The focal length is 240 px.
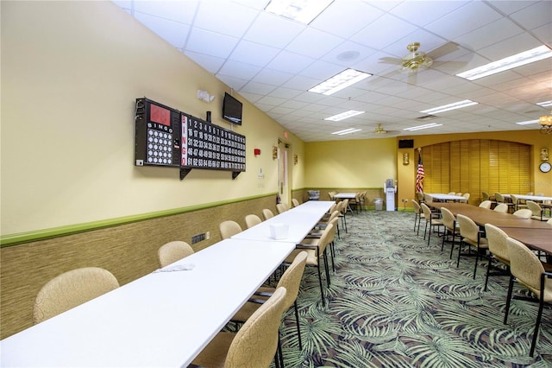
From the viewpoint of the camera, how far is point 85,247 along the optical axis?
6.70 feet

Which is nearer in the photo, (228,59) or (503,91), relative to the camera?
(228,59)

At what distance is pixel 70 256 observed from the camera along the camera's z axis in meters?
1.93

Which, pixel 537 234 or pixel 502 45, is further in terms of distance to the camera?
pixel 502 45

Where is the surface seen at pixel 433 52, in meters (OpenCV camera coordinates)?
(2.13, -1.78, 3.25)

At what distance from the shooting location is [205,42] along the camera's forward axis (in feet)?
9.66

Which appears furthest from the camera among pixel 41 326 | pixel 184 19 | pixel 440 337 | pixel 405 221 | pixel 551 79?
pixel 405 221

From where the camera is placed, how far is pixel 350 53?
3238 millimetres

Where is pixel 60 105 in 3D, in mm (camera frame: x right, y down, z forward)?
(-1699, -616, 1893)

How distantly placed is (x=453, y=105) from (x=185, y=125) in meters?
6.12

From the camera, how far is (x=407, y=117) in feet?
22.2

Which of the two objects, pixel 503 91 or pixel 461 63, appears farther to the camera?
pixel 503 91

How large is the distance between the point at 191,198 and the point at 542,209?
858cm

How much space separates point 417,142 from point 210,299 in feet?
34.1

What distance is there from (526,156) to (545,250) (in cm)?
953

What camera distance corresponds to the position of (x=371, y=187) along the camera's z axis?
10203 millimetres

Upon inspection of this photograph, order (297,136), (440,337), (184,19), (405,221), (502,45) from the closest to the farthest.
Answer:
(440,337) → (184,19) → (502,45) → (405,221) → (297,136)

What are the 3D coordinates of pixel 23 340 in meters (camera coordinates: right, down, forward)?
(-0.97, 0.60, 0.92)

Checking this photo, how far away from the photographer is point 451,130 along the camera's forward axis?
843 cm

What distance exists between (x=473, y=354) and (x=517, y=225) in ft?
6.97

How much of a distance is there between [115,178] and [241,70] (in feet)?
7.98

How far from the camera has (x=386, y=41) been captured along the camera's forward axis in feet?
9.68

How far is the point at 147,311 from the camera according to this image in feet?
3.61
